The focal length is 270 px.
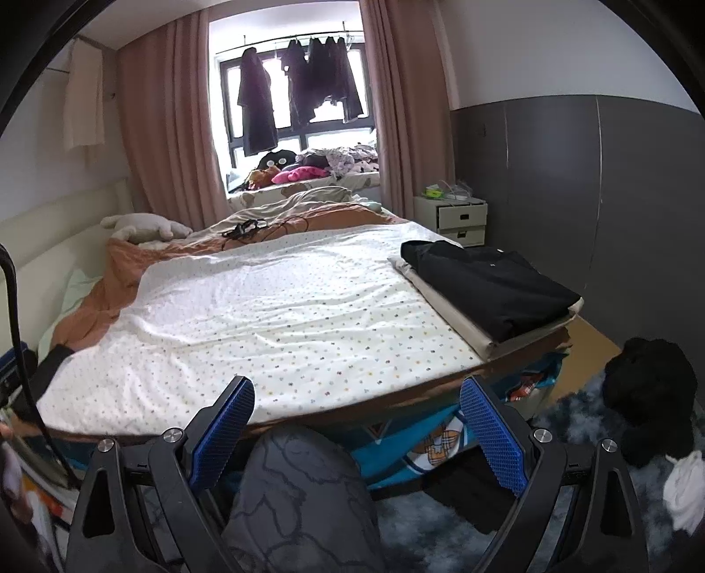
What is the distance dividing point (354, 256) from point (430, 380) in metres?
0.57

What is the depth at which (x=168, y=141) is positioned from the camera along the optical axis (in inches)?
51.92

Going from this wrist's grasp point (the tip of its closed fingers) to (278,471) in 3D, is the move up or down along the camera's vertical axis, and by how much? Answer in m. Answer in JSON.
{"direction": "down", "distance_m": 0.172}

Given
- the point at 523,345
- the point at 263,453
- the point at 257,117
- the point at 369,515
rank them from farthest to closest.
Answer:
the point at 257,117
the point at 523,345
the point at 263,453
the point at 369,515

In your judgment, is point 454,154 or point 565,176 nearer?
point 565,176

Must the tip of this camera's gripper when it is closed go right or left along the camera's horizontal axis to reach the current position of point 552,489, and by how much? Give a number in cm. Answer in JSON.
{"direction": "right", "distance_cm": 5.0}

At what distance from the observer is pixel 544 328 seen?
1.355 ft

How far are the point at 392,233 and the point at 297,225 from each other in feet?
1.36

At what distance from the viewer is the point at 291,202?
1.55 meters

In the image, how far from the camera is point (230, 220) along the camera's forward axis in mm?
1470

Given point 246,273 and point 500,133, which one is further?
point 500,133

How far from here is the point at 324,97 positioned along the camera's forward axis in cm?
176.9

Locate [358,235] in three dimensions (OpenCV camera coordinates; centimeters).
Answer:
(0.5, -26.3, 104.9)

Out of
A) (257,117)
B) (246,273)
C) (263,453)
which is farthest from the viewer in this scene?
(257,117)

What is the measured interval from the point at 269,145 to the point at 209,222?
859 mm

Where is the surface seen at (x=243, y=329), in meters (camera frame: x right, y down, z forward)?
(-0.254, 0.060, 0.563)

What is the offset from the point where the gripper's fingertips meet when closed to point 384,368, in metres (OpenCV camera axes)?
(0.043, 0.071, 0.298)

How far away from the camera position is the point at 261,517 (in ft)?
0.69

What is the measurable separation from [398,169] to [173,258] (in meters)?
1.58

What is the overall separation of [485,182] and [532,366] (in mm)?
1606

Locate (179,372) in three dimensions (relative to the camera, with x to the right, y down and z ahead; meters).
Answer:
(-0.359, 0.143, 0.450)

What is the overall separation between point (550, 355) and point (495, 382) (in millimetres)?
162

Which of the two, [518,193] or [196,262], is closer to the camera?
[196,262]

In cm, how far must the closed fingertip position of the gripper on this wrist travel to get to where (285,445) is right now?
26.5

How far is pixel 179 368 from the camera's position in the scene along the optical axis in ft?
1.51

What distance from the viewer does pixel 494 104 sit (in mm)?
1241

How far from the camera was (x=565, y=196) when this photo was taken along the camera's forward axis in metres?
1.01
